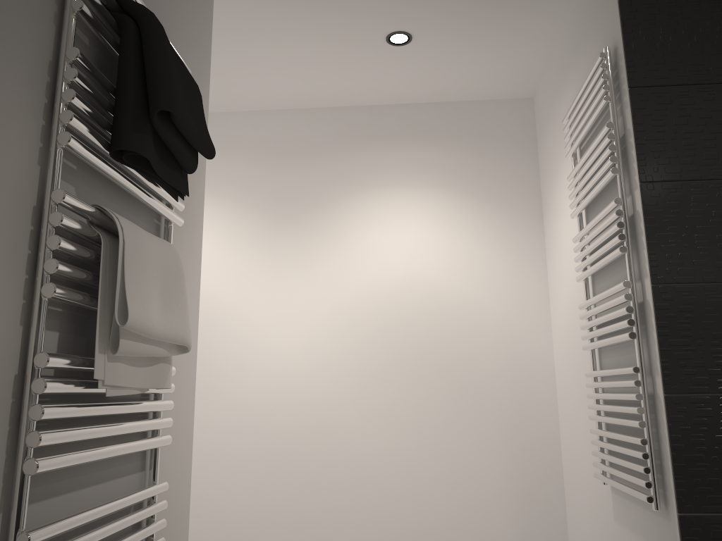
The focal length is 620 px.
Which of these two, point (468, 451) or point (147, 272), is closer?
point (147, 272)

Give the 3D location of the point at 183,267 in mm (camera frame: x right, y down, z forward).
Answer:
(-352, 34, 1241)

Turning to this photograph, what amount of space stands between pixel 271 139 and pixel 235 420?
1356mm

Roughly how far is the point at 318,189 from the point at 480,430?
4.38ft

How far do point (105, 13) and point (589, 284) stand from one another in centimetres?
171

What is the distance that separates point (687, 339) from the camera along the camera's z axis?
62.6 inches

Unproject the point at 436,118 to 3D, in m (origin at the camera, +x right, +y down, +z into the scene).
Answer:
(0.37, -0.64, 3.05)

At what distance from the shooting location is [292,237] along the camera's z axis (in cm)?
298

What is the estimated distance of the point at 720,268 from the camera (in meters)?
1.62

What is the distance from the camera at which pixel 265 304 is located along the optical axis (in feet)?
9.57

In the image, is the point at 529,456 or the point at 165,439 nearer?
the point at 165,439

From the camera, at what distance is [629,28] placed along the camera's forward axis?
1791 millimetres

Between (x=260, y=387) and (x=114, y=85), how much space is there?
1.91m

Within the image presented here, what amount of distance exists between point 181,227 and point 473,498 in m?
1.85

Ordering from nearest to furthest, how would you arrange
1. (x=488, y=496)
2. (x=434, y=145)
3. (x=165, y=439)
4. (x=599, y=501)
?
1. (x=165, y=439)
2. (x=599, y=501)
3. (x=488, y=496)
4. (x=434, y=145)

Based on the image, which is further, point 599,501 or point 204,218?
point 204,218

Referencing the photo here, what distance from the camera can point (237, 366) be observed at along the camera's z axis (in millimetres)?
2863

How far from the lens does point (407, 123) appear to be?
3.06m

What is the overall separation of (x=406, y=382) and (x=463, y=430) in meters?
0.32

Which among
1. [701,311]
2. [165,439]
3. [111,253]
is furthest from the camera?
[701,311]

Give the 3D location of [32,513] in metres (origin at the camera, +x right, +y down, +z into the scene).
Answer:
(-0.46, 0.37, 0.88)

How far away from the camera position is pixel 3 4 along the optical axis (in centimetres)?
85

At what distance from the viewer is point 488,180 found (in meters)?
2.96
